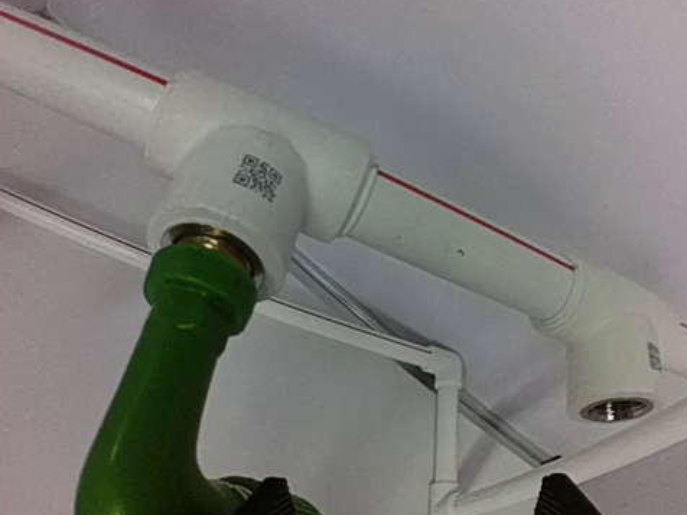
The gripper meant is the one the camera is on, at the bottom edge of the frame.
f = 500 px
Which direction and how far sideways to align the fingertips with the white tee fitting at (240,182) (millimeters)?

44 millimeters left

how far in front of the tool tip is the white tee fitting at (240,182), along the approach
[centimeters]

4.6 centimeters

